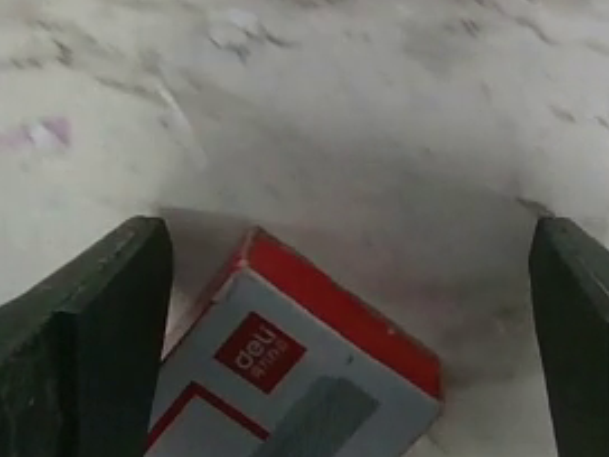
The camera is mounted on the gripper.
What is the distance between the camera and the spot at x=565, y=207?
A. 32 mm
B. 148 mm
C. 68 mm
B.

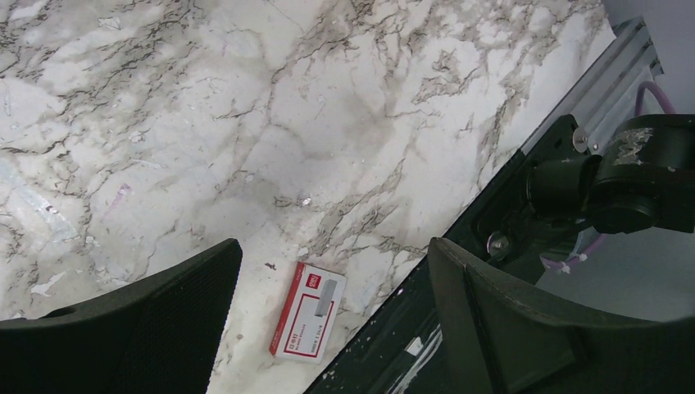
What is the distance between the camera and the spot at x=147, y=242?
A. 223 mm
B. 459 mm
A.

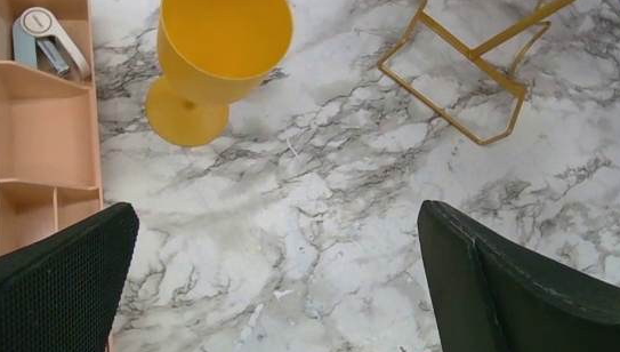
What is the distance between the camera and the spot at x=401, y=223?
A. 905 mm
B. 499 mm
B.

